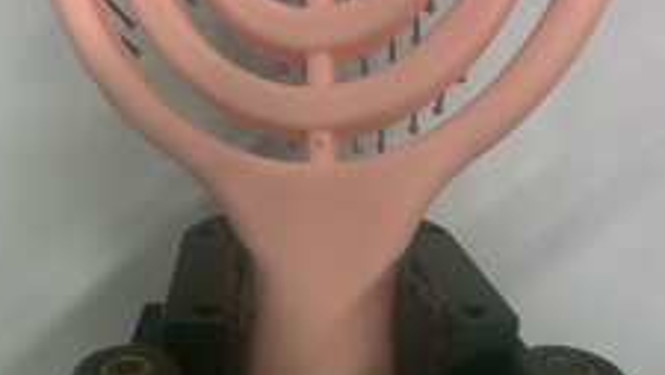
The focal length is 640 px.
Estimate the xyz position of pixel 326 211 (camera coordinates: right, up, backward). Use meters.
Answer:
(-0.001, -0.003, -0.087)

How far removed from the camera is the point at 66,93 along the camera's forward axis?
0.14 meters

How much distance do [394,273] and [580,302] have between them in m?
0.06

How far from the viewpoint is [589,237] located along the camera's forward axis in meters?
0.13

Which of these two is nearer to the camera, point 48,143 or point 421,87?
point 421,87

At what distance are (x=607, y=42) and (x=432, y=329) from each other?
9.1cm

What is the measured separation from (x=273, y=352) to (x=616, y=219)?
81mm

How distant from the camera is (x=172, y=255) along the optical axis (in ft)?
0.43

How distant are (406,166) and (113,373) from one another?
0.04 m

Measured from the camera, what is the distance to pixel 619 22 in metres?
0.14

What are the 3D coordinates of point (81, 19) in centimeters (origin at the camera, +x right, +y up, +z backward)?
(-3.5, 2.4, -8.8)

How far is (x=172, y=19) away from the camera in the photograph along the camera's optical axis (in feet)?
0.29

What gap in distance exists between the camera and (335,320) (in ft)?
0.29

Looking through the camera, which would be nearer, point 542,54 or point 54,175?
point 542,54

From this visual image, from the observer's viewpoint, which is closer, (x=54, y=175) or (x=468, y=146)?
(x=468, y=146)

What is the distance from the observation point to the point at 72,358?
12.5cm

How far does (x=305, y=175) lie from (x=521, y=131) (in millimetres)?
67

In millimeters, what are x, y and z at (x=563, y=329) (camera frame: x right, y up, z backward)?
(45, -28, -130)

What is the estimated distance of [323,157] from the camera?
8.7 centimetres

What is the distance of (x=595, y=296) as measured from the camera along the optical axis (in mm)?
132

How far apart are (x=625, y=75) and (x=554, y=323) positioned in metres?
0.05
